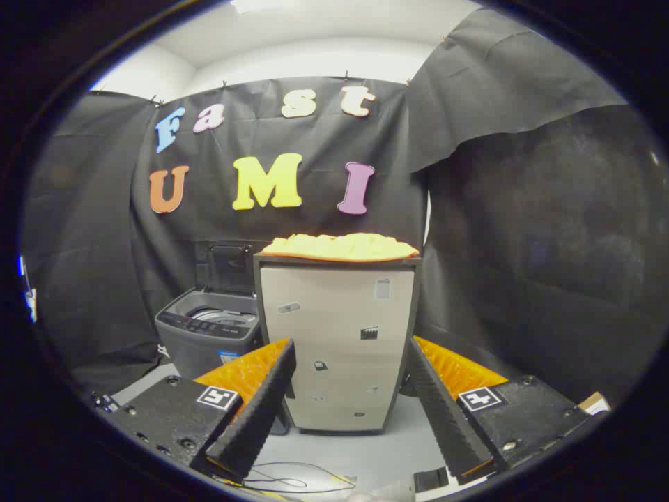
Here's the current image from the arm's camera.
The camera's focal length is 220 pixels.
Operator: Who's closer to the camera, the black cloth wall seen at (x=531, y=230) or the point at (x=285, y=201)?
Robot: black cloth wall seen at (x=531, y=230)
Operator: distance from camera to the tall light-coloured cabinet seen at (x=339, y=341), in centimetres? Leave out the unit.
Robot: 52.8
Operator: Based on this photo, what's the distance between the point at (x=525, y=275) and the tall light-coloured cabinet seen at (x=339, y=341), in centimetres? Leave out the unit.
Robot: 57.6
